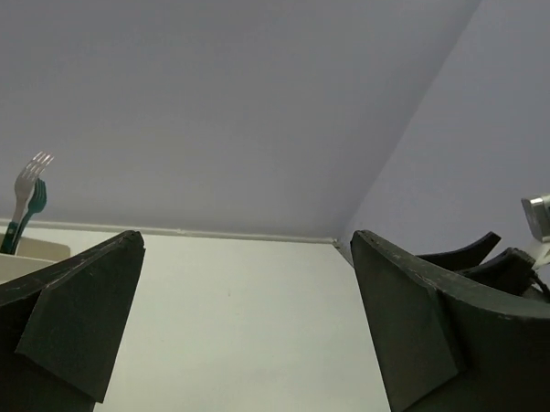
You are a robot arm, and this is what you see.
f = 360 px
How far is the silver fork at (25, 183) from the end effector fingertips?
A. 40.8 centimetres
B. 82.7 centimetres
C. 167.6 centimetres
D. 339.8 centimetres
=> A
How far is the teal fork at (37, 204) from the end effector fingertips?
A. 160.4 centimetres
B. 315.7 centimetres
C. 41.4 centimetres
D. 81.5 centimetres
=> C
